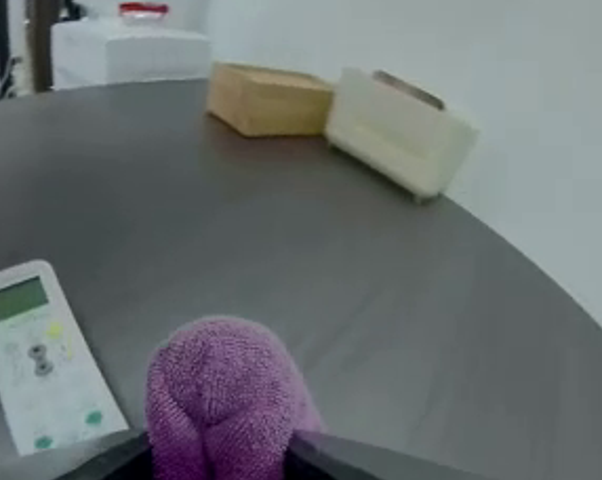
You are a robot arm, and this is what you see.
Q: How far does the spot at pixel [476, 321] lie from the point of view of this shot? A rough figure will do. Write numbers in words.
A: Three hundred twenty-two millimetres.
Q: Could you estimate how far the remote control at [38, 356] is from the camera? A rough figure will do. Write numbers in words.
A: One hundred fourteen millimetres.
Q: How far off is the spot at pixel [34, 127] from whoever took this picture? A rough figure will do. Write numbers in words.
A: Three hundred thirteen millimetres.
Q: how far away is the spot at pixel [348, 17] from the remote control at [38, 356]
A rough figure will do. Write numbers in words.
A: Six hundred eighty-four millimetres.
Q: Find the depth of the spot at pixel [201, 314]. A rough figure will do. Write numbers in words.
A: Two hundred millimetres.
